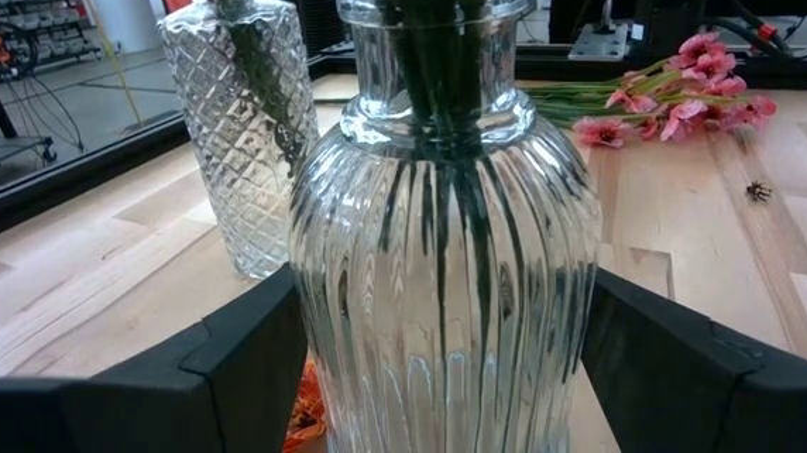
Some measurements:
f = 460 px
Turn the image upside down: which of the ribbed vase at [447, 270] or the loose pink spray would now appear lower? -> The loose pink spray.
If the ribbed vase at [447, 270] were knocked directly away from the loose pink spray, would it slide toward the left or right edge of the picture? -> Left.
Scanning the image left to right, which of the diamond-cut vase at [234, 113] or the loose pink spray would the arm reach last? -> The loose pink spray.
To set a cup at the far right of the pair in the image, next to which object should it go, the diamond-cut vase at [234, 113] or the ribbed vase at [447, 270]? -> The ribbed vase.
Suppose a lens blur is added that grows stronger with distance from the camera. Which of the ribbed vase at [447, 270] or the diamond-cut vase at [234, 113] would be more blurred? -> The diamond-cut vase.
